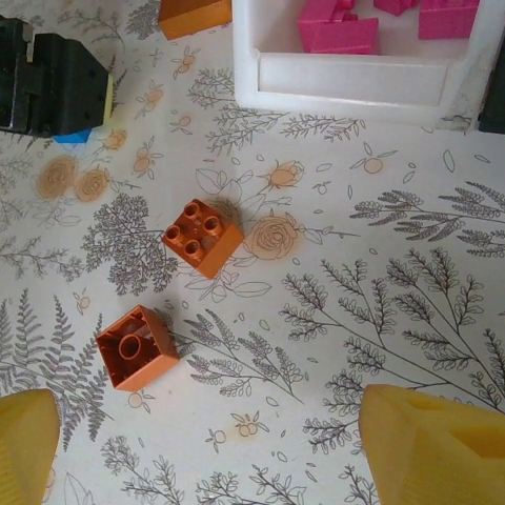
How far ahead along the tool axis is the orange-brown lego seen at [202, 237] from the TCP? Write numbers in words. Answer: thirteen centimetres
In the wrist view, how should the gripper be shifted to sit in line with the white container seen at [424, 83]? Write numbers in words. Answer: right by ten centimetres / up by six centimetres
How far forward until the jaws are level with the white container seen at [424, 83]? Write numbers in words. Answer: twelve centimetres
